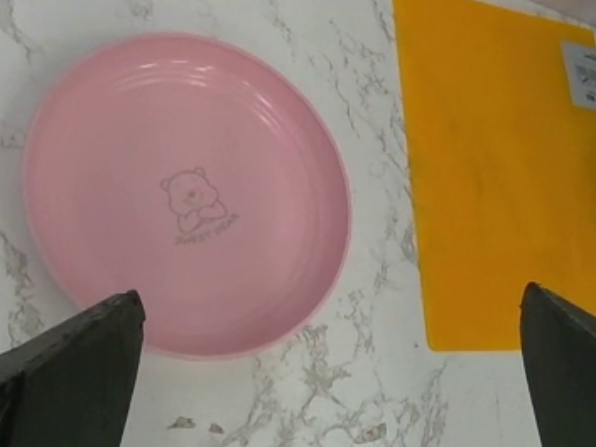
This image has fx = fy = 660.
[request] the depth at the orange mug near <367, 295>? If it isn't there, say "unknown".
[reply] unknown
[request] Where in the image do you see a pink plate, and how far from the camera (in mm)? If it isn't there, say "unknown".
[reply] <186, 194>, 410 mm
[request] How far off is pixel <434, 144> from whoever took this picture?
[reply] Maybe 520 mm.
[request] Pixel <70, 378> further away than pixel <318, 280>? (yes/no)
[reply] no
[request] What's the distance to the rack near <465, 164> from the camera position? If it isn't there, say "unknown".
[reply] unknown
